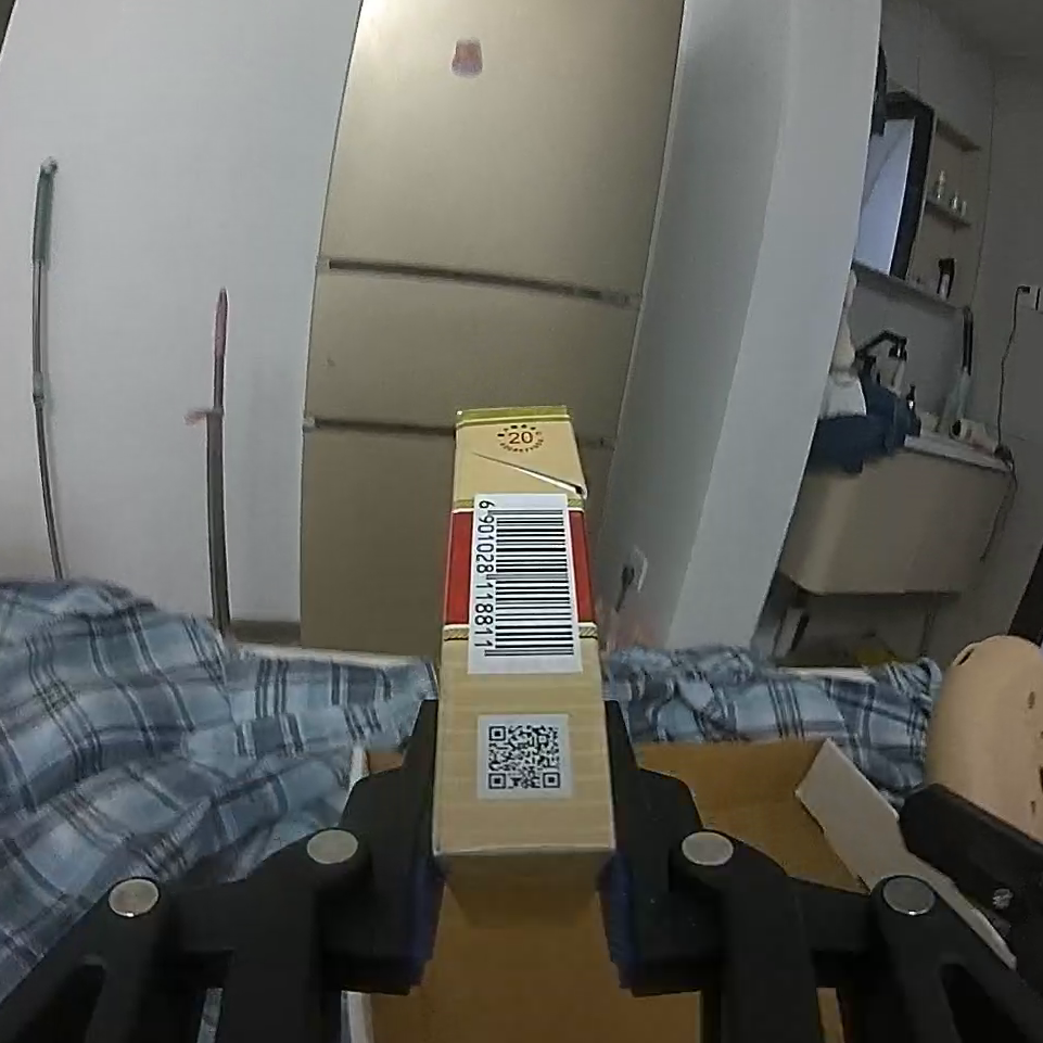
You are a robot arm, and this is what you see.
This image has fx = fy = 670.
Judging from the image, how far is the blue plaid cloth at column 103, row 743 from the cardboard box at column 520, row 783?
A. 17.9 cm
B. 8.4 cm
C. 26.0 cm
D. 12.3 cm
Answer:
C
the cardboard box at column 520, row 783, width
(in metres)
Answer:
0.022 m
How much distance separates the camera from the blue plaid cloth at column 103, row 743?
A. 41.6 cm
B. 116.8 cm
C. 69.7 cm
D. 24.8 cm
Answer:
D
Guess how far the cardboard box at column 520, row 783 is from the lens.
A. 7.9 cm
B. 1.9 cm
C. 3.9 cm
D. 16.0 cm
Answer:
A
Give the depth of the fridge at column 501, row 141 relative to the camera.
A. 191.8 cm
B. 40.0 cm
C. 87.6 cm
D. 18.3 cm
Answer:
C
